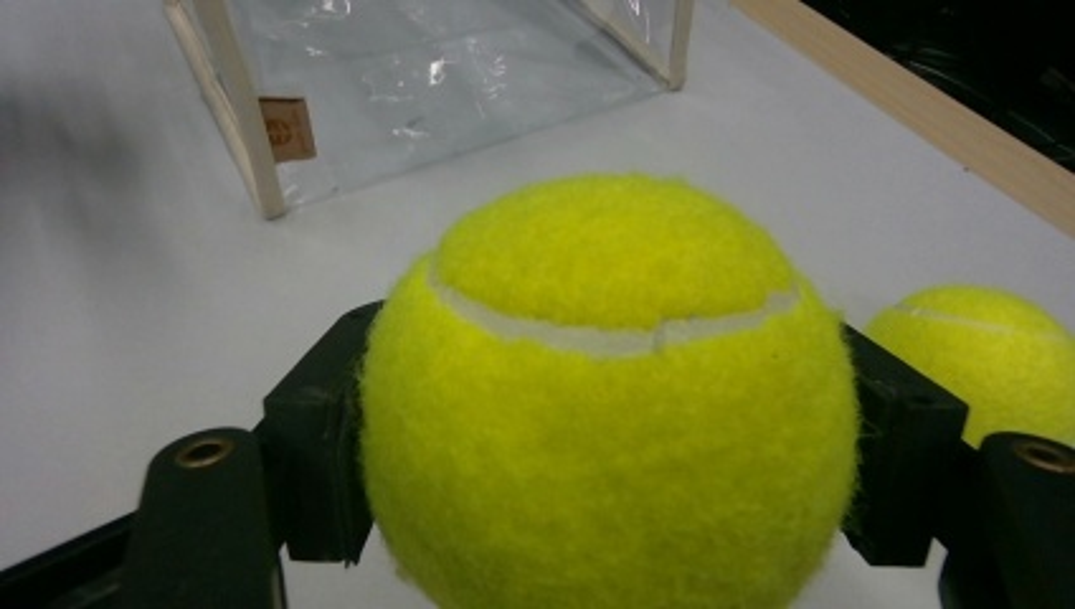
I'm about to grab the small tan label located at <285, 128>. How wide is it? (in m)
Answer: 0.017 metres.
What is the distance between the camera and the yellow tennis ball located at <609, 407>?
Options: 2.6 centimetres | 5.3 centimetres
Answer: 5.3 centimetres
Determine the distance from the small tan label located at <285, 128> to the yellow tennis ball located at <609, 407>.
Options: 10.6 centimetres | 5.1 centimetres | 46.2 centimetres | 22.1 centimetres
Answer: 22.1 centimetres
